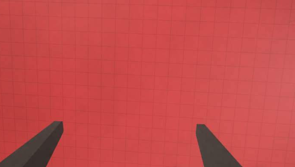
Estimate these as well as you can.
The spot at pixel column 22, row 55 has a depth from the camera of 25.4 cm.
Seen from the camera, the spot at pixel column 19, row 92 lies at a depth of 26.0 cm.
The depth of the spot at pixel column 187, row 101 is 24.5 cm.
Looking through the camera, the spot at pixel column 265, row 71 is about 23.5 cm away.
The camera sees the spot at pixel column 37, row 97 at a depth of 25.9 cm.
The estimated depth of the spot at pixel column 65, row 152 from the camera is 26.5 cm.
